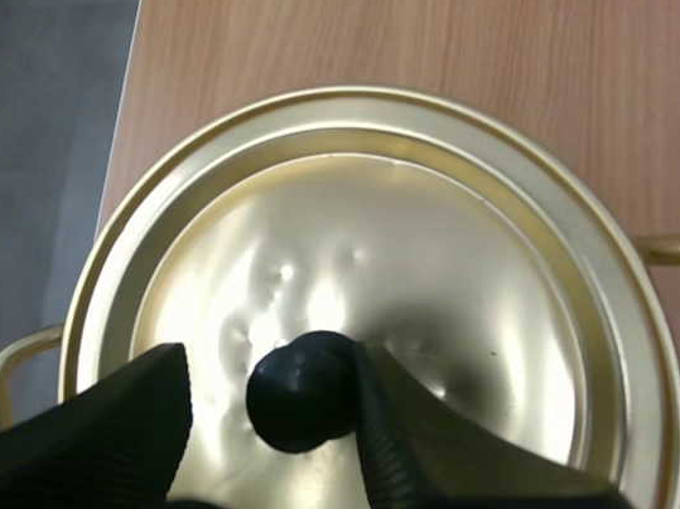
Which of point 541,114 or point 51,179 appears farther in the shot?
point 51,179

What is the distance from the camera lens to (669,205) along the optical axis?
7.20 inches

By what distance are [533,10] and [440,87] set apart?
4.8 cm

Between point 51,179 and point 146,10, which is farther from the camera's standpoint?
point 51,179

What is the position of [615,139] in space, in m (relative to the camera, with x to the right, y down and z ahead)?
(0.106, -0.045, 0.190)

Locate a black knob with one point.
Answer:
(297, 393)

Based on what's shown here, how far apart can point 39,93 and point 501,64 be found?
140.6 centimetres

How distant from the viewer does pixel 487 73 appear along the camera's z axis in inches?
8.09

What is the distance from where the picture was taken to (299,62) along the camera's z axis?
9.07 inches

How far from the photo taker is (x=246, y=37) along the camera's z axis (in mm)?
240

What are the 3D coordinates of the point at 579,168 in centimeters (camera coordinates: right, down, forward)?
(9.3, -3.4, 19.2)

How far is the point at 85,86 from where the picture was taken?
1.212 metres

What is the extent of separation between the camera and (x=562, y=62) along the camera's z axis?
0.649ft

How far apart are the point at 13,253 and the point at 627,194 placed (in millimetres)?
1401

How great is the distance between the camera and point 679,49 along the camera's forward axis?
187mm

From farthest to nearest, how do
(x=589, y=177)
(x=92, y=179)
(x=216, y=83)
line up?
(x=92, y=179)
(x=216, y=83)
(x=589, y=177)

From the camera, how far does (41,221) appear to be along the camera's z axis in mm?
1204

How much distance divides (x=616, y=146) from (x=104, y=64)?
4.302 feet
